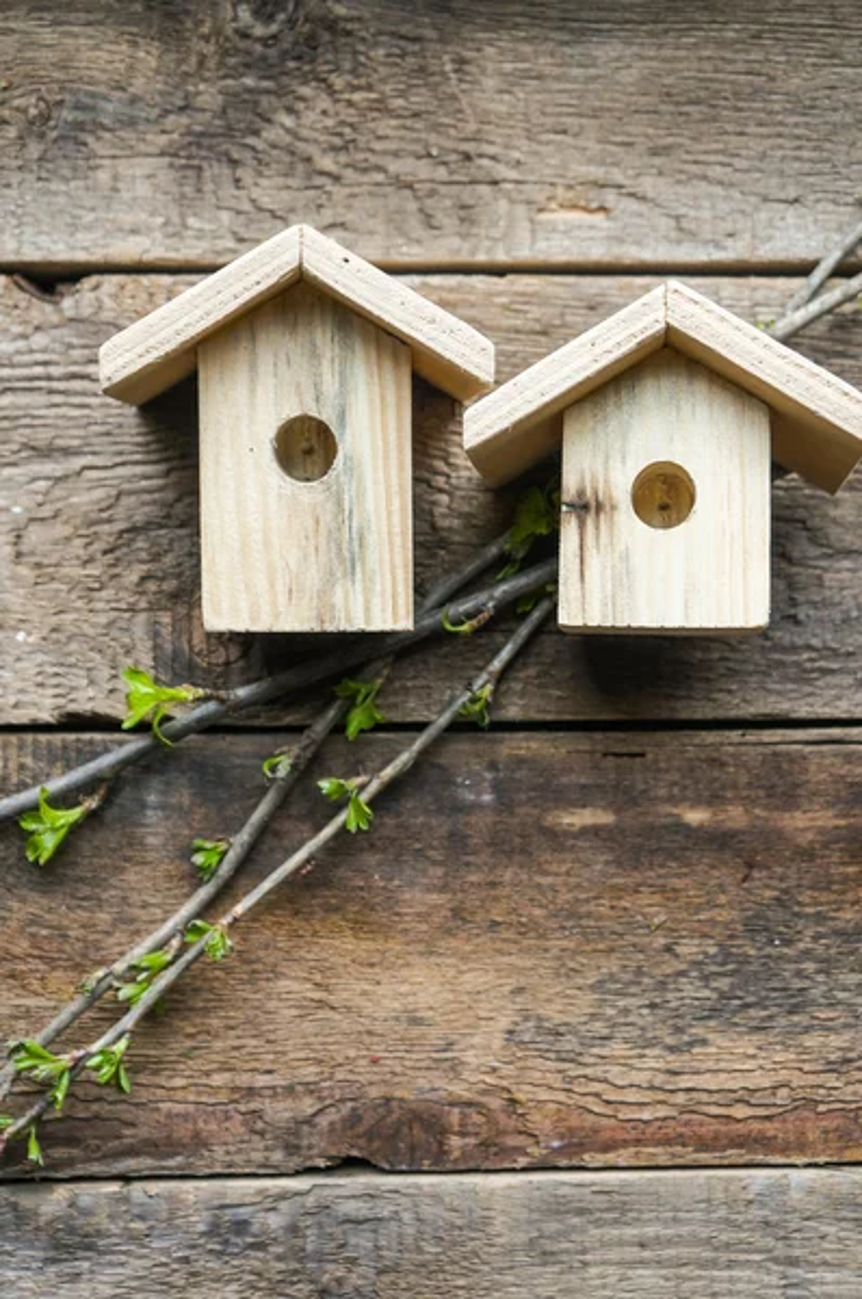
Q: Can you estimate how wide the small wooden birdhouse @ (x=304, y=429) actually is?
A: Best guess: 9.9 centimeters.
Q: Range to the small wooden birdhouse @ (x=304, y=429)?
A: Its depth is about 61.2 centimeters.
